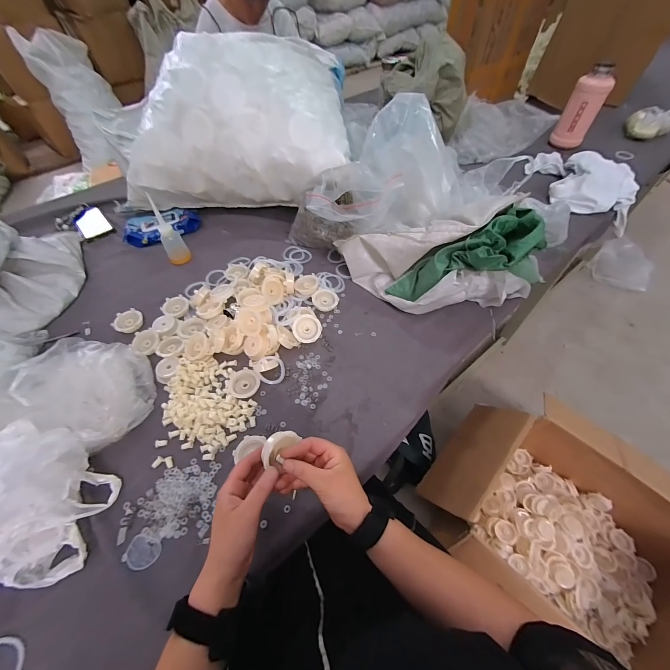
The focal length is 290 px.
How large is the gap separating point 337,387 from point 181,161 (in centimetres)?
63.0

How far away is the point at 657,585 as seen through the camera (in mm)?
836

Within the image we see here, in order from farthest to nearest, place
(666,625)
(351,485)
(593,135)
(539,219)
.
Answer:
(593,135) → (666,625) → (539,219) → (351,485)

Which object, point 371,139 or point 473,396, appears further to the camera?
point 473,396

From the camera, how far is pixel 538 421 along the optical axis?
0.810m

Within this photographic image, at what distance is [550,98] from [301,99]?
1322 mm

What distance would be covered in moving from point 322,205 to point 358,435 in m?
0.417

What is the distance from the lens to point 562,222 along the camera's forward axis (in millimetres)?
627

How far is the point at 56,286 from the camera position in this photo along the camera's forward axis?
0.626 meters

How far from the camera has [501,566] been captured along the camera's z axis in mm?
606

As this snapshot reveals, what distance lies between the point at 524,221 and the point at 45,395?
0.821 metres

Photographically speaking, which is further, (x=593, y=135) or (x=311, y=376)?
(x=593, y=135)

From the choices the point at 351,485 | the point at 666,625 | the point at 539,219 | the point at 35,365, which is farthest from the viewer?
the point at 666,625

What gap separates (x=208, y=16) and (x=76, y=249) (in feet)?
3.829

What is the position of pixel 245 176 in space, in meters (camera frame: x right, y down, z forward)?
(-0.212, -0.376, 0.692)

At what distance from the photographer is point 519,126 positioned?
0.969 m

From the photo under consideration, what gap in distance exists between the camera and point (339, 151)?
0.687 meters

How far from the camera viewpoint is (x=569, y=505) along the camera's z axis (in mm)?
849

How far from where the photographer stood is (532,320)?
1307mm

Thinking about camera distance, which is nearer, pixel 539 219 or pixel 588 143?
pixel 539 219

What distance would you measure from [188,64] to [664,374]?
77.77 inches

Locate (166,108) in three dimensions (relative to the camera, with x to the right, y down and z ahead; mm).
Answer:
(-386, -520, 671)

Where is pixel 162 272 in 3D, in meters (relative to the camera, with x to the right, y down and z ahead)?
(-0.429, -0.155, 0.730)
